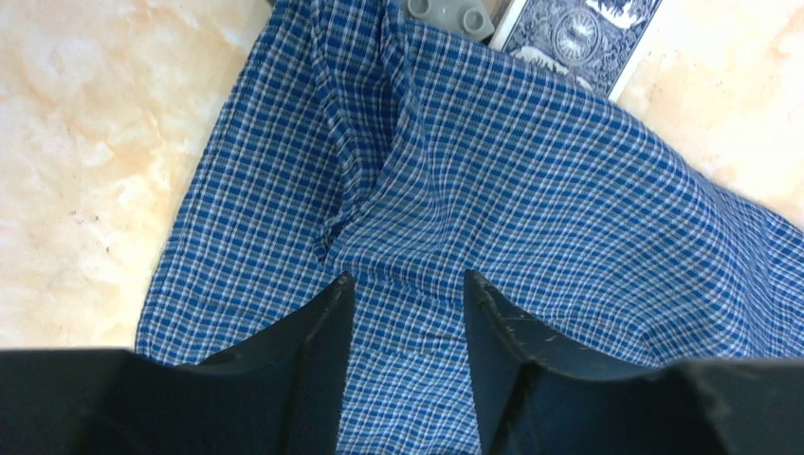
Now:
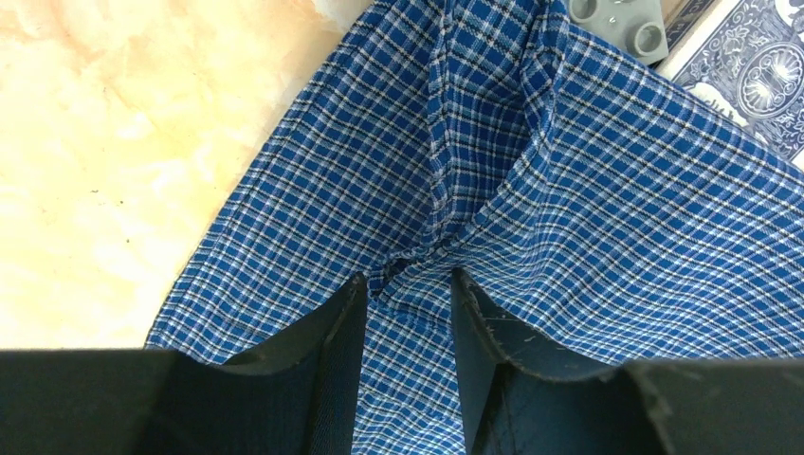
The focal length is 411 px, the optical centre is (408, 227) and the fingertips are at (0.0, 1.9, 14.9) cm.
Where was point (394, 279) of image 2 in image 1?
[334, 243]
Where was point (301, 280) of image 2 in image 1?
[255, 255]
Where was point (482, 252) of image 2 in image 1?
[399, 206]
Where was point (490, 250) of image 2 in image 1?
[405, 202]
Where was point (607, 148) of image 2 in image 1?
[463, 106]
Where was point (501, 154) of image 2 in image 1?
[387, 124]
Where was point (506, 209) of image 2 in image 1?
[404, 161]
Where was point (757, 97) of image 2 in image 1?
[569, 50]
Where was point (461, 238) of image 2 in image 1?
[377, 191]
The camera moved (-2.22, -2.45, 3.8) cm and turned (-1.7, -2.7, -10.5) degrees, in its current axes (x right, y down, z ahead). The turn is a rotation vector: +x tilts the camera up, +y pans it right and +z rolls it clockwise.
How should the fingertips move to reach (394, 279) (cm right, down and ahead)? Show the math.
Same point in image 1: (334, 243)
Lens distortion: small
Without the rotation = (334, 243) rotated by (1.7, 2.7, 10.5) degrees = (353, 219)
Shift in y = 219 - 279 = -60 px
Pixels from centre = 219 - 227 = -8 px
Depth = (focal length * move down - pixels from centre * move ahead) / shift = (411 * (-2.45) - (-8) * 3.8) / (-60) = (-1006.95 - (-30.4)) / (-60) = -976.55 / (-60) = 16.3 cm
Right of the camera = (x - centre x) * depth / focal length = (394 - 408) * 16.3 / 411 = -0.6 cm
Down from the camera = (y - centre y) * depth / focal length = (279 - 227) * 16.3 / 411 = 2.1 cm
From the fingertips = (right, down, depth) - fingertips = (-0.6, 2.1, 16.3) - (0.0, 1.9, 14.9) = (-0.6, 0.2, 1.4) cm
Would closing now pinch that exact spot? maybe
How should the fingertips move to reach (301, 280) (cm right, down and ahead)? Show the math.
Same point in image 1: (255, 255)
Lens distortion: small
Without the rotation = (255, 255) rotated by (1.7, 2.7, 10.5) degrees = (275, 216)
Shift in y = 216 - 280 = -64 px
Pixels from centre = 216 - 227 = -11 px
Depth = (focal length * move down - pixels from centre * move ahead) / shift = (411 * (-2.45) - (-11) * 3.8) / (-64) = (-1006.95 - (-41.8)) / (-64) = -965.15 / (-64) = 15.1 cm
Right of the camera = (x - centre x) * depth / focal length = (301 - 408) * 15.1 / 411 = -3.9 cm
Down from the camera = (y - centre y) * depth / focal length = (280 - 227) * 15.1 / 411 = 1.9 cm
From the fingertips = (right, down, depth) - fingertips = (-3.9, 1.9, 15.1) - (0.0, 1.9, 14.9) = (-3.9, 0.0, 0.2) cm
Would closing now pinch that exact spot? maybe
